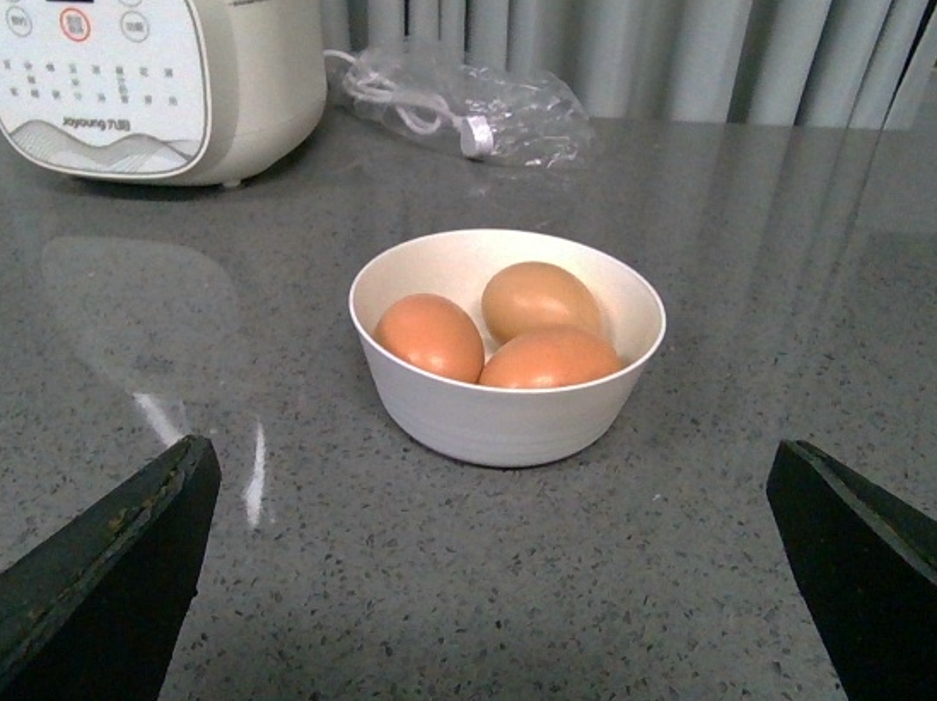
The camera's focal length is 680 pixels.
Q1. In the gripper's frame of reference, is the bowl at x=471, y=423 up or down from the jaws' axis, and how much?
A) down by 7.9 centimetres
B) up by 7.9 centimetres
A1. A)

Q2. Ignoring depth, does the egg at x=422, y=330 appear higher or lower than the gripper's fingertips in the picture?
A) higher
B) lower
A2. A)

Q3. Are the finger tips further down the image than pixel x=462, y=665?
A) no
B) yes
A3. A)

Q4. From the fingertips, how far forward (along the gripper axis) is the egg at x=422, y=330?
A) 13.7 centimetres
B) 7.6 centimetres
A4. A)

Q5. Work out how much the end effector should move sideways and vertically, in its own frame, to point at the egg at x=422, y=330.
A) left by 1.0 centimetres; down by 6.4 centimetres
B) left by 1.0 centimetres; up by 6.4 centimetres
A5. A)

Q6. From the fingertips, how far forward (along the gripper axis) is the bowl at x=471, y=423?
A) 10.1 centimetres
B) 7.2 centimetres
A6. A)

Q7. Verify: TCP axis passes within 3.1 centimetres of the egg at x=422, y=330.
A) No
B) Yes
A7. A)

